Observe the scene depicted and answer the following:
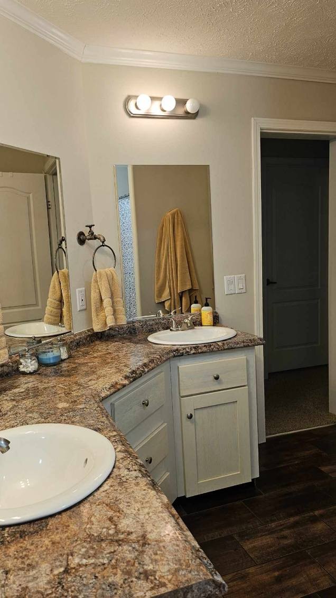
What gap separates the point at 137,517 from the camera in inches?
33.7

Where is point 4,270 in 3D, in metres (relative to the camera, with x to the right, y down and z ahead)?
(-0.70, -0.12, 1.92)

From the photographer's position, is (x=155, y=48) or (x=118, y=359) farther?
(x=155, y=48)

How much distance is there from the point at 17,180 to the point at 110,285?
2.56 ft

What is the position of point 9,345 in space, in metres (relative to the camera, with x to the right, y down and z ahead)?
(-0.69, 0.20, 1.96)

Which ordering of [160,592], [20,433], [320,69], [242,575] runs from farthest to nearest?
[320,69], [242,575], [20,433], [160,592]

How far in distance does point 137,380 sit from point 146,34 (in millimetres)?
1774

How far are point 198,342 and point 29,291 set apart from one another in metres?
0.88

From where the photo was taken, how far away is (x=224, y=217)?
2908 millimetres

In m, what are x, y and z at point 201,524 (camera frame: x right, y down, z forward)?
(0.17, 1.12, 2.24)

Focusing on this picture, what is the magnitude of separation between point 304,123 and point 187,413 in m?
2.06

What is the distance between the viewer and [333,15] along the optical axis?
224 cm

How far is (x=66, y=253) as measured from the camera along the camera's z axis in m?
2.36

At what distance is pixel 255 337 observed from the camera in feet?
8.14

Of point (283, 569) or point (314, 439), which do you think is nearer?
point (283, 569)

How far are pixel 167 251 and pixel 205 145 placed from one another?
2.34ft

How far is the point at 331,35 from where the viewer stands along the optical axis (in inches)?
97.3

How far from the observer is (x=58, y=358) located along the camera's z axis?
2082 millimetres

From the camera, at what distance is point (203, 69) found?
2754 mm

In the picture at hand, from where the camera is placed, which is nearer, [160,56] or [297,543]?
[297,543]

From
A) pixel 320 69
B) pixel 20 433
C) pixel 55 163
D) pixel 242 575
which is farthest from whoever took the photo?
pixel 320 69

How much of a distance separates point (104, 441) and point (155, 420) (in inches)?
39.9

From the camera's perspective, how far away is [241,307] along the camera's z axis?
9.91 feet
